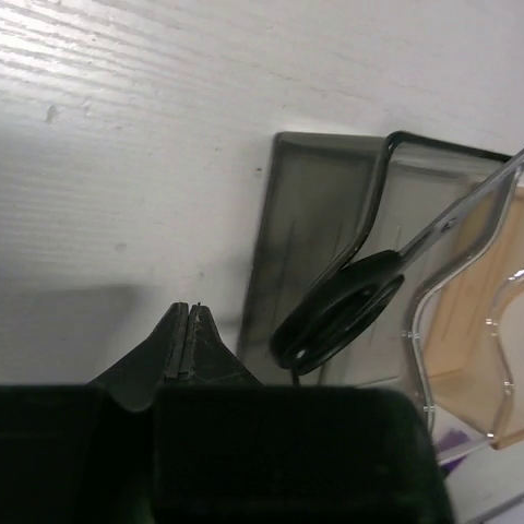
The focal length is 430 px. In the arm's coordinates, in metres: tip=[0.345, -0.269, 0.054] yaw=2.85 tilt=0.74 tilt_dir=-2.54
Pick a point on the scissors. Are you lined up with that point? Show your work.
Scissors: pixel (341, 306)
Going straight down, the gripper lands at: (145, 277)
Offset right in the image: about 0.051 m
Offset up in the image: about 0.000 m
Image right, in the arm's axes = (cos(yaw), sin(yaw)) = (cos(2.85), sin(2.85)) = (-0.958, 0.287)
Image up, in the arm's axes = (-sin(yaw), cos(yaw)) = (-0.287, -0.958)
Move = offset right * image right + offset up * image up = 0.051 * (-0.958, 0.287) + 0.000 * (-0.287, -0.958) = (-0.049, 0.015) m
New position = tip + move = (0.345, -0.269) + (-0.049, 0.015) = (0.296, -0.254) m
Length of the move = sqrt((-0.049)^2 + 0.015^2) = 0.051 m
Lined up (within 0.02 m)? 0.051 >= 0.02, so no
